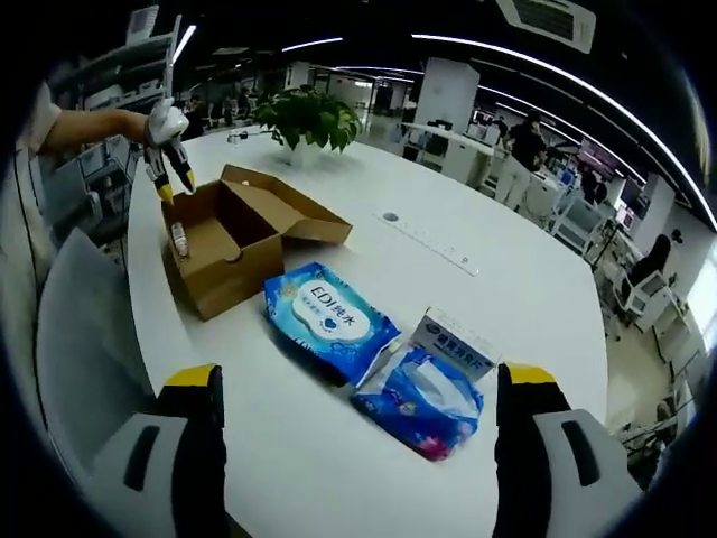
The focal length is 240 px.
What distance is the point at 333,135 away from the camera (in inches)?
27.77

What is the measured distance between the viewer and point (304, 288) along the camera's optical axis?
31.5 cm

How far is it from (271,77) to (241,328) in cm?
692.1

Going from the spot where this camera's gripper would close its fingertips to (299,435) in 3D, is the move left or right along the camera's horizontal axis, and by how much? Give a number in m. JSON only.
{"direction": "left", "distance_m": 0.077}

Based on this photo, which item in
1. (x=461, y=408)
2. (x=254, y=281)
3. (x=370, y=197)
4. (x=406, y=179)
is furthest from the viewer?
(x=406, y=179)

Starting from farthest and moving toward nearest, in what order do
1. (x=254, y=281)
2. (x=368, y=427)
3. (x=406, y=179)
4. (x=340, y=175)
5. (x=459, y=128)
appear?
(x=459, y=128), (x=406, y=179), (x=340, y=175), (x=254, y=281), (x=368, y=427)

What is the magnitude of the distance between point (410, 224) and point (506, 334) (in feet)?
1.134

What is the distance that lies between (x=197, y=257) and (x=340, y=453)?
40.4 cm

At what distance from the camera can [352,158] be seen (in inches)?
37.35

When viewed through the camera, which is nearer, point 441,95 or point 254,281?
point 254,281

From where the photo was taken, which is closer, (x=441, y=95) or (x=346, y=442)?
(x=346, y=442)

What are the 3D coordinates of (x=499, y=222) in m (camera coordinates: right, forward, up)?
(0.474, 0.695, 0.144)

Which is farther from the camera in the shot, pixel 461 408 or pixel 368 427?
pixel 368 427

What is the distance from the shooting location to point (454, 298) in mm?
398

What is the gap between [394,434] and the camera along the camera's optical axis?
0.698ft

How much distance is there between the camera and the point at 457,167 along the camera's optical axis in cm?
279.3

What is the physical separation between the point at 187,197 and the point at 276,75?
6652 mm

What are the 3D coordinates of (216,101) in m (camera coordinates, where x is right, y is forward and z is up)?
(-3.619, 4.084, 4.144)

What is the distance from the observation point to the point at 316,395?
24.4 cm

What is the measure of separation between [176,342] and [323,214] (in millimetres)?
364

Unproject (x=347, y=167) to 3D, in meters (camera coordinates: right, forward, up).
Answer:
(-0.045, 0.842, 0.369)

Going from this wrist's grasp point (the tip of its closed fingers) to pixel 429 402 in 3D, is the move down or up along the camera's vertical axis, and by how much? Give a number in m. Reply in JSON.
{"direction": "down", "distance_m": 0.080}

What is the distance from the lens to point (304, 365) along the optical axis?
0.271m

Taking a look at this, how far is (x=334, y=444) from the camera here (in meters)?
0.202

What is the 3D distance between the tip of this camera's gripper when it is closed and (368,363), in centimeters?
12.8

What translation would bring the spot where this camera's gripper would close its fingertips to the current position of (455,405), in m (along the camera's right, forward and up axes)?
(0.085, 0.065, -0.086)

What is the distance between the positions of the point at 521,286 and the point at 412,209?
0.360 meters
